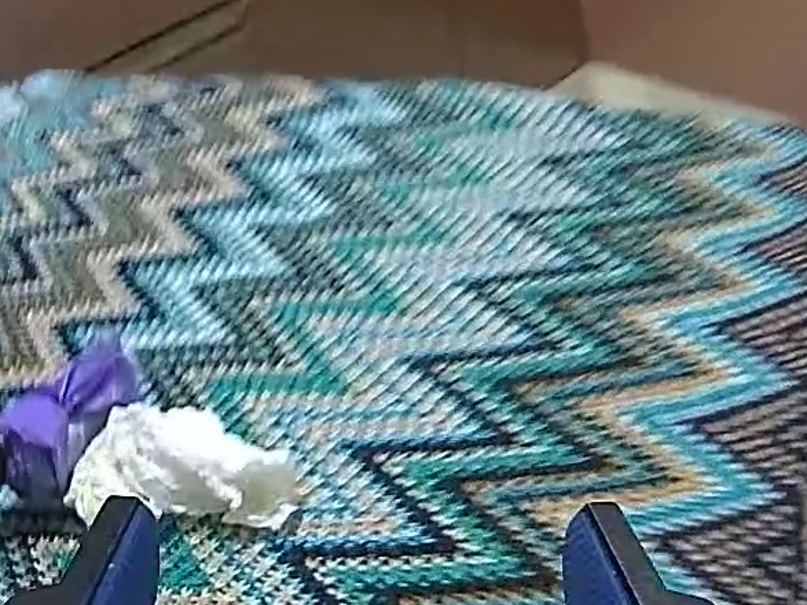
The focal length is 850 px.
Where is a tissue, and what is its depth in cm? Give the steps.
Pixel: (173, 461)
Edges: (184, 513), (188, 408)
Span in the image = √((188 − 184)² + (513 − 408)²) = 105 px
True span ≈ 3.3 cm
Distance from the camera = focal length × true span / span in the image = 850 × 3.3 / 105 = 26.7 cm
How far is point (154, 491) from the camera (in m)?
0.253
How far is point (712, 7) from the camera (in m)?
1.075
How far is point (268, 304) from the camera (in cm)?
33.8
